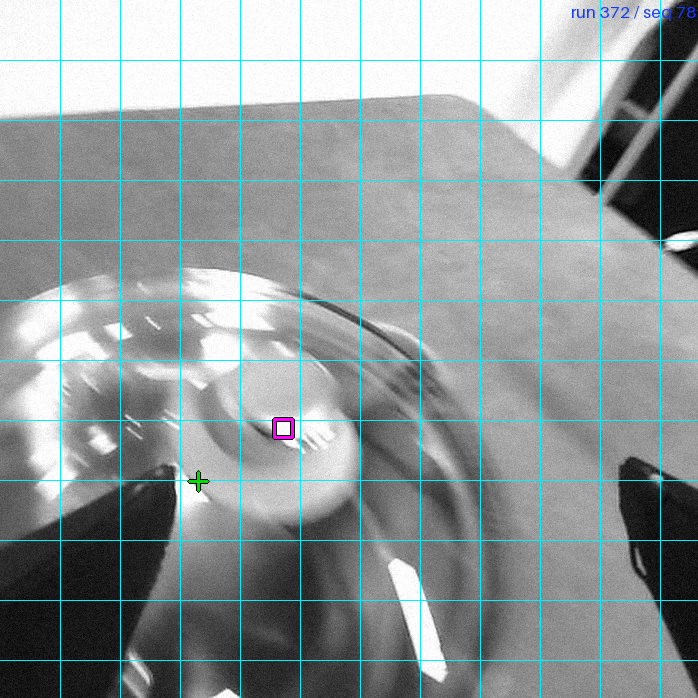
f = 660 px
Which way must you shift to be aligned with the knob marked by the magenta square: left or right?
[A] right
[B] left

[B] left

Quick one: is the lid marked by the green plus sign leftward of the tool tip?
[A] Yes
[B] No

[A] Yes

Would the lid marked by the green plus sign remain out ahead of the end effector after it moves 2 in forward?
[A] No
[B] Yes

[B] Yes

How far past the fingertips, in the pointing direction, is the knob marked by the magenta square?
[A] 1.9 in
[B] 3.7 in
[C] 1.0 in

[B] 3.7 in

